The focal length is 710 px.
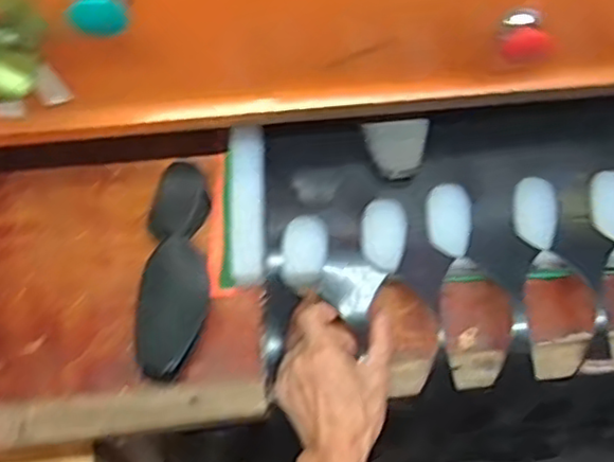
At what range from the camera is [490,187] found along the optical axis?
2.521ft

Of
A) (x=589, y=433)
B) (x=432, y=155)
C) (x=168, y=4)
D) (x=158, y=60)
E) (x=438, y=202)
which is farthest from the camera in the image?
(x=589, y=433)

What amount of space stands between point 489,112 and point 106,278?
410mm

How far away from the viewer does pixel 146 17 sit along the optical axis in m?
0.53

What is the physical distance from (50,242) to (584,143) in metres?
0.55

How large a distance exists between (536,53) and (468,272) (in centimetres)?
21.4

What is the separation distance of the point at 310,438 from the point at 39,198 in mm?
391

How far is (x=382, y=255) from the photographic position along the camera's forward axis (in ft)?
2.22

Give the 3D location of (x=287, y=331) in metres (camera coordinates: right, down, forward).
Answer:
(-0.018, 0.091, 0.653)

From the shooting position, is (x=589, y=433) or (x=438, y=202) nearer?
(x=438, y=202)

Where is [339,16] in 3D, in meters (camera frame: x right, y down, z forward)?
(0.030, -0.200, 0.661)

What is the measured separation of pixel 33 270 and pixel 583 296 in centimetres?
54.0

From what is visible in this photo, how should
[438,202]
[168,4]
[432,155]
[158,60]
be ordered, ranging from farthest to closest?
[432,155] → [438,202] → [158,60] → [168,4]

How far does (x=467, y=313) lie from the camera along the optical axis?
682mm

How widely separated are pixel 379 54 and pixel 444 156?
127 mm

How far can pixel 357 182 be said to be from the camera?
69.6 centimetres

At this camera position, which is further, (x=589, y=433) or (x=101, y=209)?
(x=589, y=433)

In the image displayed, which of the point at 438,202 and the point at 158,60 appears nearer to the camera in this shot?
the point at 158,60

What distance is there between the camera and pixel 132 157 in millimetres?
784

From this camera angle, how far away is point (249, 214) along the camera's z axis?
686mm

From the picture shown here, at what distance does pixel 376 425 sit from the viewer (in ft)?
1.94

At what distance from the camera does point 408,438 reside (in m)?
0.84

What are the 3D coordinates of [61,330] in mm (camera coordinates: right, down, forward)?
(-235, 95, 695)
